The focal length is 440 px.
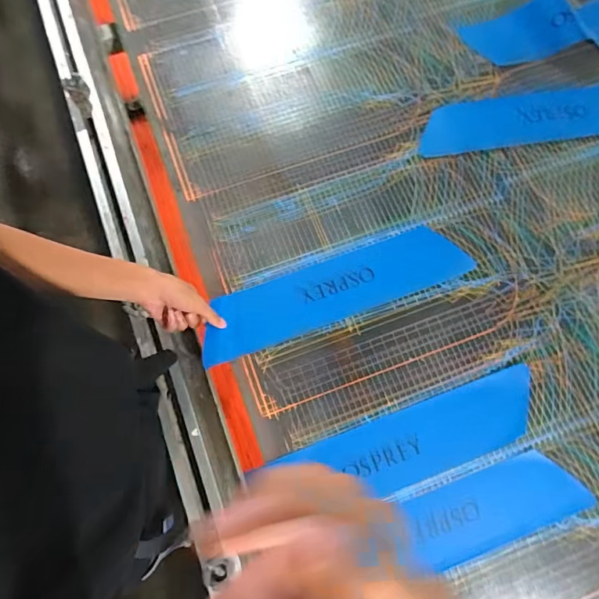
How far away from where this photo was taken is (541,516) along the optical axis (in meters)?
0.621

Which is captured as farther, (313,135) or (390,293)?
(313,135)

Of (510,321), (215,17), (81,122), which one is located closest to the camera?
(510,321)

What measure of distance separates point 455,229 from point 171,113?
1.835ft

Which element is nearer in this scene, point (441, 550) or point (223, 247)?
point (441, 550)

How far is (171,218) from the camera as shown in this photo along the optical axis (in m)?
1.070

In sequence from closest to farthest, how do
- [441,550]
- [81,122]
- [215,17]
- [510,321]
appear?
[441,550], [510,321], [81,122], [215,17]

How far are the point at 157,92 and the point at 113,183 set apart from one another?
0.710 feet

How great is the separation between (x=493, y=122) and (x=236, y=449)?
758mm

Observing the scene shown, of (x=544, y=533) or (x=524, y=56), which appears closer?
(x=544, y=533)

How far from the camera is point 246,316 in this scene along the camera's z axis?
0.713 m

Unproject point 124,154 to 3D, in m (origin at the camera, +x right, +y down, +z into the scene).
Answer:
(-0.318, -0.262, 0.822)

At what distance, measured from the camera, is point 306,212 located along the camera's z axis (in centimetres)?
77.9

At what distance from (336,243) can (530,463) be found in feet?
1.524

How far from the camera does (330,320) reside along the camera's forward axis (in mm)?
720

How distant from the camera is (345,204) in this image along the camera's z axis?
780 millimetres

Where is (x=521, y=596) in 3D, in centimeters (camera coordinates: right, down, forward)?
(31.8, 42.4, 59.5)

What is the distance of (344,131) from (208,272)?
1.213ft

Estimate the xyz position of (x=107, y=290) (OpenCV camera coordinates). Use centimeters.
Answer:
(-23.6, -0.9, 54.7)

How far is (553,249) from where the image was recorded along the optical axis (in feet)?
2.499

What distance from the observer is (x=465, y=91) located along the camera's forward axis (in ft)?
2.863

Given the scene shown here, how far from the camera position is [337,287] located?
2.413 ft

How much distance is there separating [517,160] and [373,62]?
34.5 cm
